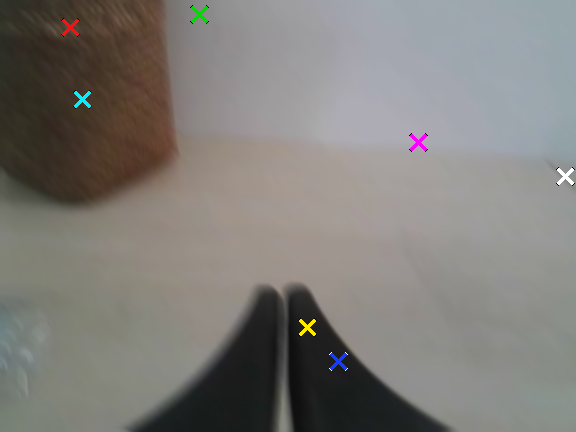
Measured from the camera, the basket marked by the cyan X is 44.3 cm away.
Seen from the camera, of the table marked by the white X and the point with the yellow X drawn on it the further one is the table marked by the white X.
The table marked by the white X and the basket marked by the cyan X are 62.8 cm apart.
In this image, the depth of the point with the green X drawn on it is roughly 59.4 cm.
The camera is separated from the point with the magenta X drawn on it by 67.8 cm.
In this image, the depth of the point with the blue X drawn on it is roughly 8.1 cm.
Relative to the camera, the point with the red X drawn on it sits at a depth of 39.7 cm.
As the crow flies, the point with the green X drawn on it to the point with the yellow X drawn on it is 59.2 cm.
